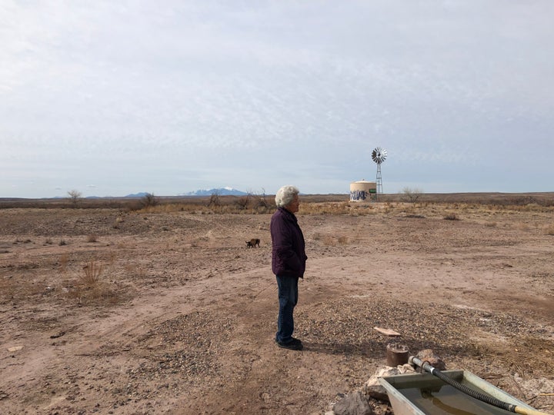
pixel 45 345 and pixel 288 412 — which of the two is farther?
pixel 45 345

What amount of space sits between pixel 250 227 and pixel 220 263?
9623 mm

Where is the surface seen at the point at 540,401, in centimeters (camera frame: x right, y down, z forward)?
(242, 179, 376)

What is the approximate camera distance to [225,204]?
41000 millimetres

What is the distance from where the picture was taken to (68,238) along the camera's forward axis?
16.9 m

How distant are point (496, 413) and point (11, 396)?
4.24m

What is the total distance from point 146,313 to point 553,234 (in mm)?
18369

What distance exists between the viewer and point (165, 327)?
565cm

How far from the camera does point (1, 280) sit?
8469mm

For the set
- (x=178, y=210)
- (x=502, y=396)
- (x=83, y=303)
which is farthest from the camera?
(x=178, y=210)

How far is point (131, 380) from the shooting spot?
405 centimetres

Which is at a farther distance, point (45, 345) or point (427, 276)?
point (427, 276)

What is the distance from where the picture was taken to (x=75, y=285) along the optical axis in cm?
793

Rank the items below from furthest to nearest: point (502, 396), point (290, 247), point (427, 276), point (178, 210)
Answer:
point (178, 210) > point (427, 276) > point (290, 247) > point (502, 396)

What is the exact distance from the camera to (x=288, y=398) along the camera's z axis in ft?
12.4

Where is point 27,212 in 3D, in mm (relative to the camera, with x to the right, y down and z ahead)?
(-20014, 401, 32812)

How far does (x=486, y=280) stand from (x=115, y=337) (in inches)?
297

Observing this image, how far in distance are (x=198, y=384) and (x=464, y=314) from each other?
434cm

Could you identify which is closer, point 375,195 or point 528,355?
point 528,355

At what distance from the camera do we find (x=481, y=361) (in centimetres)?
462

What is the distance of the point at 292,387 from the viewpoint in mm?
3979

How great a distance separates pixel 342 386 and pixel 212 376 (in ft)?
4.30

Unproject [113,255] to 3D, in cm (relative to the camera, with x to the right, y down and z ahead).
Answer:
(-467, 137, 1168)
